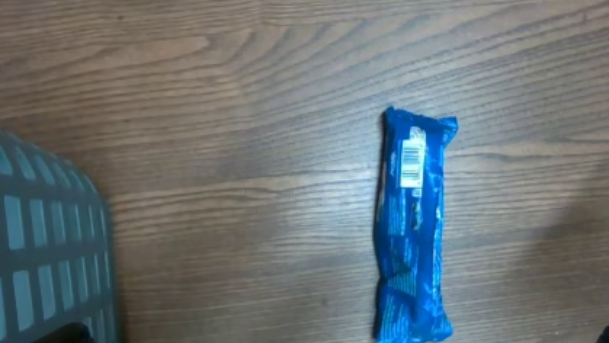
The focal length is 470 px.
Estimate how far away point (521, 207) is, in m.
0.40
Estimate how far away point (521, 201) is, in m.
0.40
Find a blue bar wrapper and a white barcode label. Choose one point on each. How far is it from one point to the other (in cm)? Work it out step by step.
Blue bar wrapper: pixel (412, 321), depth ≈ 36.7 cm
White barcode label: pixel (412, 146), depth ≈ 37.0 cm
Offset in the image plane ≈ 13.7 cm
Depth offset = 37.0 - 36.7 = 0.3 cm
Distance = √(offset in the image plane² + depth offset²) = √(13.7² + 0.3²) = 13.7 cm
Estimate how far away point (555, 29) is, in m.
0.41
